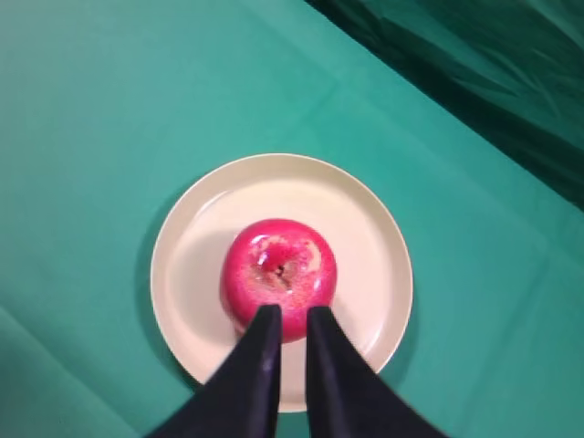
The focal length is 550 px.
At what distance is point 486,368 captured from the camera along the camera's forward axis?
1.231 feet

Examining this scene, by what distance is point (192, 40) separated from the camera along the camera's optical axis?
17.48 inches

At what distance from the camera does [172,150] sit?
1.336 feet

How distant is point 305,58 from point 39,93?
0.672ft

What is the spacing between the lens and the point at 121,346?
1.163ft

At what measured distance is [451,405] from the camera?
36.3cm

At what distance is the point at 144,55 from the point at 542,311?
0.351m

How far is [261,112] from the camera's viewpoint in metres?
0.430

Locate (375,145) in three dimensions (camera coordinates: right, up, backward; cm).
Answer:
(7.3, 7.0, -43.4)

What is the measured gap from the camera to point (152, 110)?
417 mm

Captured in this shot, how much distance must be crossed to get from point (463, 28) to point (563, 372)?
0.841ft

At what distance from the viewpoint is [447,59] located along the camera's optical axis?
438 mm

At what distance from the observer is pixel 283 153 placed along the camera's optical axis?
1.317 ft

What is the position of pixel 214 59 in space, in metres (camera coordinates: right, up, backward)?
(-0.053, 0.139, -0.440)

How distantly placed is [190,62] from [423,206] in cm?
21.3

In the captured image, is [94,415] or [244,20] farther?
[244,20]

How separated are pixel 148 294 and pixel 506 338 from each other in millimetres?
246

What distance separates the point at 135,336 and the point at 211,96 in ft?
0.623

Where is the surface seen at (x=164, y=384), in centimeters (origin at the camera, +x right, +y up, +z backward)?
(-7.3, -9.4, -34.9)
